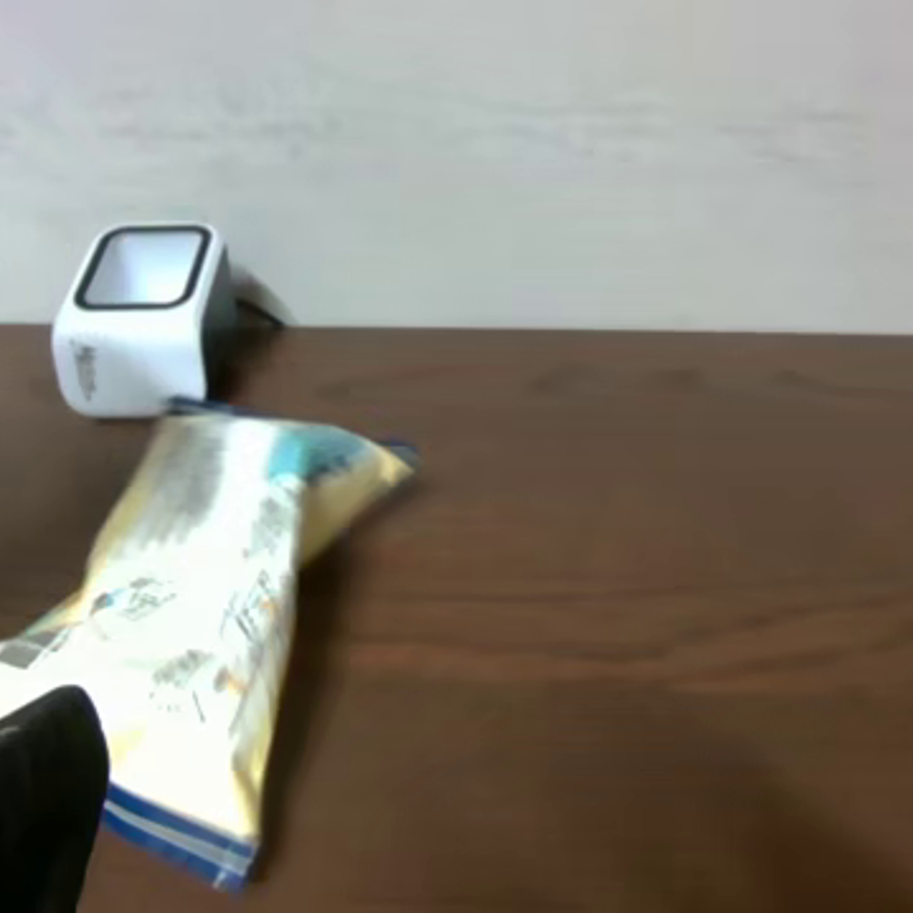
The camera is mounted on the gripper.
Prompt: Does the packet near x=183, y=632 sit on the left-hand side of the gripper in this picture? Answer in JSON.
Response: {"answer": true}

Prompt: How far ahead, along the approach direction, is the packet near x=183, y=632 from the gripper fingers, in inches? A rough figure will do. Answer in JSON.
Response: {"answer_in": 6}

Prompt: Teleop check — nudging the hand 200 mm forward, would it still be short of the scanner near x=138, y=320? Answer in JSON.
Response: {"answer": true}

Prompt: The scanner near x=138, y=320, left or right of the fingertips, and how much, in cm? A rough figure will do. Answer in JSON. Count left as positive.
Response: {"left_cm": 21}

